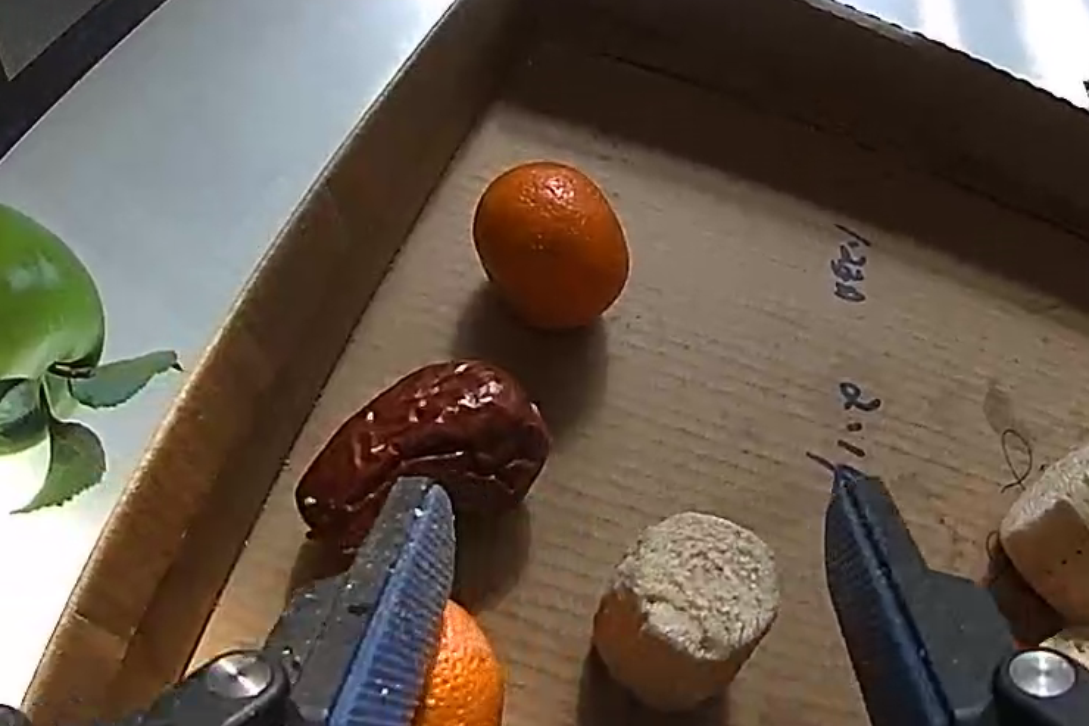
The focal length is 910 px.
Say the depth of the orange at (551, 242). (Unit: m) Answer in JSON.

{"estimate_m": 0.167}

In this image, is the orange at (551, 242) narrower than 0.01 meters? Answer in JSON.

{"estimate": false}

